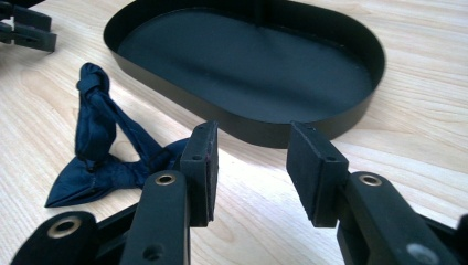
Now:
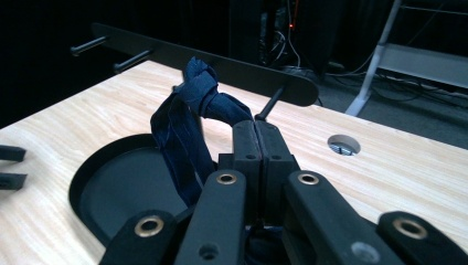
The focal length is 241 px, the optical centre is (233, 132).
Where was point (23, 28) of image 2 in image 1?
out of view
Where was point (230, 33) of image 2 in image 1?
out of view
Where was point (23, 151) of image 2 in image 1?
[49, 18]
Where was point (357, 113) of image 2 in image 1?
hidden
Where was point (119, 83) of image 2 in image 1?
out of view
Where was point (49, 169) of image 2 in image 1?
[78, 36]
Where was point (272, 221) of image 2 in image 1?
on the gripper
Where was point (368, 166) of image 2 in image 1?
out of view
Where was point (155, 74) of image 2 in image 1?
out of view
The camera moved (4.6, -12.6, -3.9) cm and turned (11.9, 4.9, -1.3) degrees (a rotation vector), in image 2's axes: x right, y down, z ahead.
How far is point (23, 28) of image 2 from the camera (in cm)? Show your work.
In image 1: out of view, so can't triangulate
Estimated depth ≈ 76.6 cm
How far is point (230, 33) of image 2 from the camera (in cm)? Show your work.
In image 1: out of view, so can't triangulate
Estimated depth ≈ 143.2 cm
